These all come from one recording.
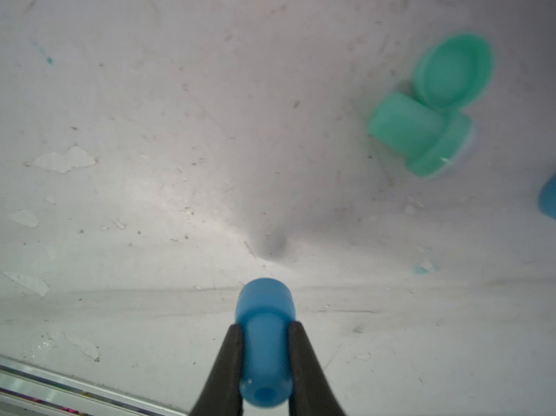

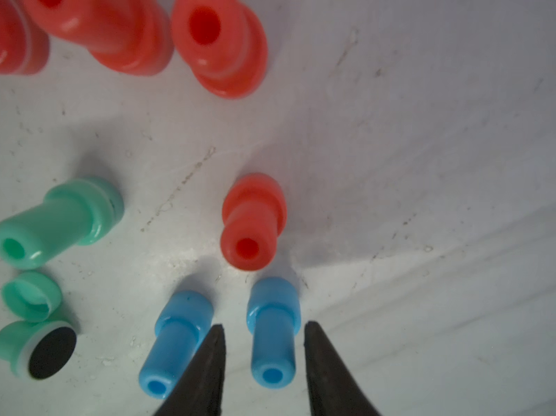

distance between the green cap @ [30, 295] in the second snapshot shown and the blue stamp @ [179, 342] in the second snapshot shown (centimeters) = 10
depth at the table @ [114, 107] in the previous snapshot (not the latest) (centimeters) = 11
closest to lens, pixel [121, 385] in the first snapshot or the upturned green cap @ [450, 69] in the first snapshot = upturned green cap @ [450, 69] in the first snapshot
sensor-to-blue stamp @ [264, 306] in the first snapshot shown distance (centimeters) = 9
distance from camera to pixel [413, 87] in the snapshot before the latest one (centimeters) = 10
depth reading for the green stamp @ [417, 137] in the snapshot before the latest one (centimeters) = 9
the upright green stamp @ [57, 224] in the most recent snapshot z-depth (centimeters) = 8
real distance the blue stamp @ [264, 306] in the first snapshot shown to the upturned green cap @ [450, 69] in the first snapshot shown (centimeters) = 12
